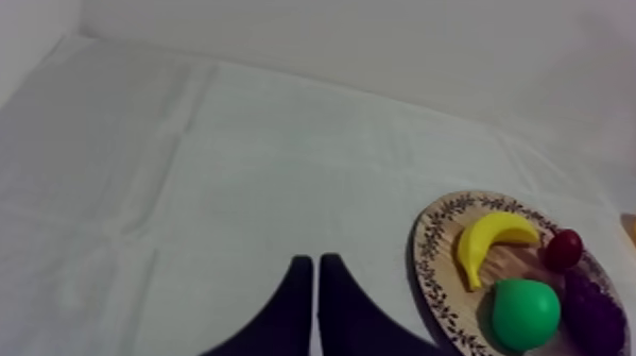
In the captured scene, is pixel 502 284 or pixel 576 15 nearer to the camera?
pixel 502 284

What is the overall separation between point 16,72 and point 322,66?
484 millimetres

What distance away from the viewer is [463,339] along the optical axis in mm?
325

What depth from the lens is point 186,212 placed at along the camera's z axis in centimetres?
37.4

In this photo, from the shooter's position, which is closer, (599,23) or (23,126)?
(23,126)

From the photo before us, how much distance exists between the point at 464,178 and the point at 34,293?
0.538 meters

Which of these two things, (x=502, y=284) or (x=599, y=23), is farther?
(x=599, y=23)

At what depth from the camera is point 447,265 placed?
40.0 cm

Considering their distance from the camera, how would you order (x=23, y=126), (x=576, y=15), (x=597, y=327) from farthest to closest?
(x=576, y=15) > (x=23, y=126) > (x=597, y=327)

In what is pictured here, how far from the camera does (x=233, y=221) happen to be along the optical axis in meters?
0.382

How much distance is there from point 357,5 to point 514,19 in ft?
0.959

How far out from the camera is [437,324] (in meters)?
0.342

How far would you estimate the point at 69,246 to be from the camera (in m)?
0.300

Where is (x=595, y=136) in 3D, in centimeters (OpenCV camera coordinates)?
(63.5, -9.2, 78.0)

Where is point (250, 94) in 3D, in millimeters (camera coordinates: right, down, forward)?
(-99, -122, 586)

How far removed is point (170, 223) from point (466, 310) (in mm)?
288

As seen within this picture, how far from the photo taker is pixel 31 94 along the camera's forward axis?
44.5 centimetres

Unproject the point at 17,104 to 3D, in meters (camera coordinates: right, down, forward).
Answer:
(-0.388, -0.094, 0.420)

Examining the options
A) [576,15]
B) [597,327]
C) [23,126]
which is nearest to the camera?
[597,327]

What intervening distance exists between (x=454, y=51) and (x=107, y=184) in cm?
58.3

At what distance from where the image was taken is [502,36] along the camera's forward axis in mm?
656

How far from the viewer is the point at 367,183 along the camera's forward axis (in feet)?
1.608

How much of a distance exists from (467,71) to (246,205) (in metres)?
0.492
